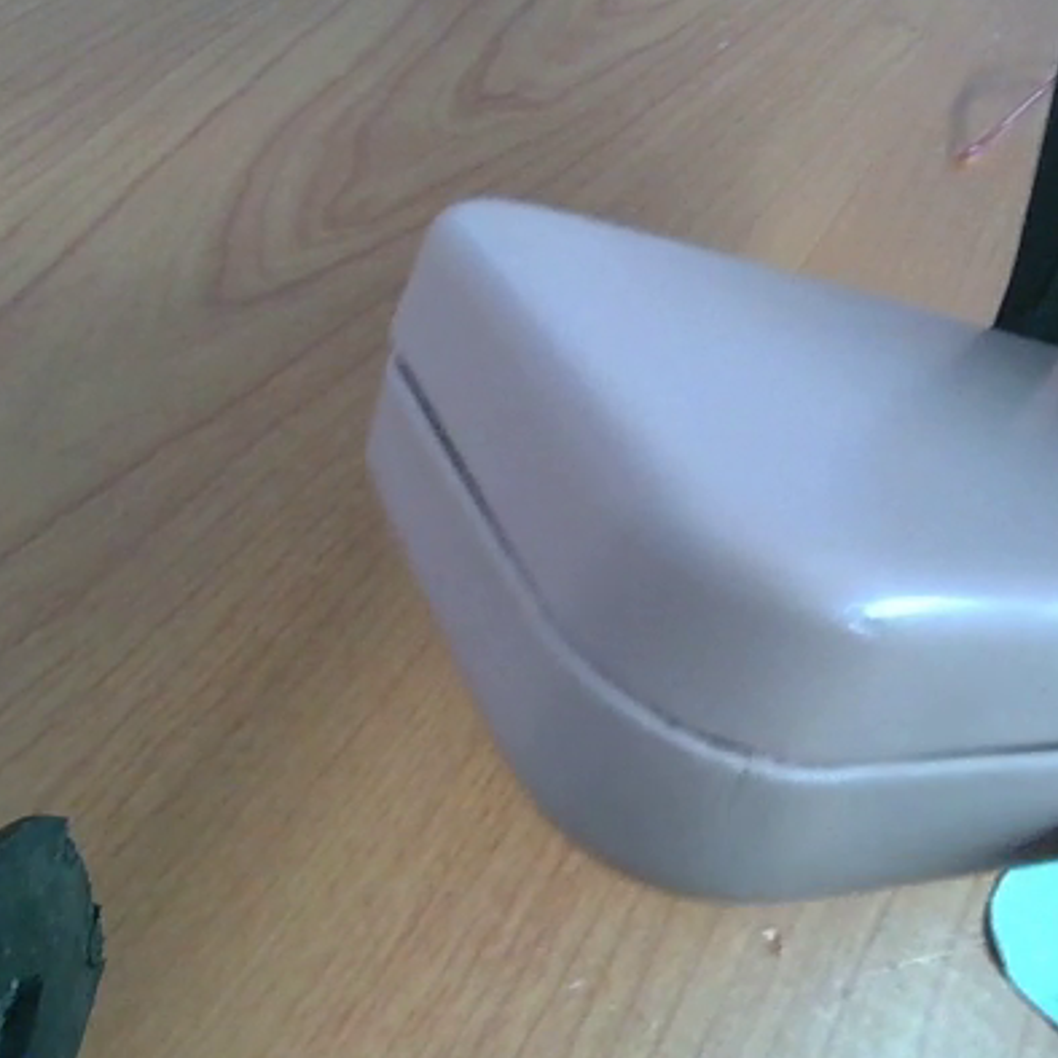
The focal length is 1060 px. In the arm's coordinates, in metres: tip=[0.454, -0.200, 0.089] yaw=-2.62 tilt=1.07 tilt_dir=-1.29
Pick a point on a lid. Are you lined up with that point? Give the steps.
Lid: at (823, 562)
Where the gripper would land if it went straight down: (586, 882)
Gap right in the image ~ -0.001 m
Gap up in the image ~ 0.011 m
Image right, in the arm's axes = (cos(yaw), sin(yaw)) = (cos(-2.62), sin(-2.62)) = (-0.867, -0.498)
Image up, in the arm's axes = (-sin(yaw), cos(yaw)) = (0.498, -0.867)
Move = gap right * image right + gap up * image up = -0.001 * (-0.867, -0.498) + 0.011 * (0.498, -0.867) = (0.006, -0.009) m
Goal = tip + move = (0.454, -0.200) + (0.006, -0.009) = (0.460, -0.209) m
Distance to move = sqrt(0.006**2 + (-0.009)**2) = 0.011 m
Lined up (within 0.02 m)? 0.011 < 0.02, so yes
